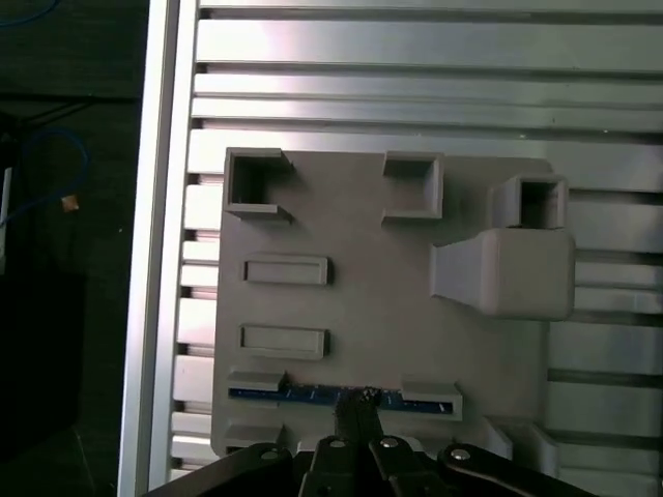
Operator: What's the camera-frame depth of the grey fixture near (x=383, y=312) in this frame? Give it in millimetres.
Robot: 267mm
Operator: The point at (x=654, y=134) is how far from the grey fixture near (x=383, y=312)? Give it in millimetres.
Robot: 212mm
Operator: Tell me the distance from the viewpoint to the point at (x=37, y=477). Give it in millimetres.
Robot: 1137mm
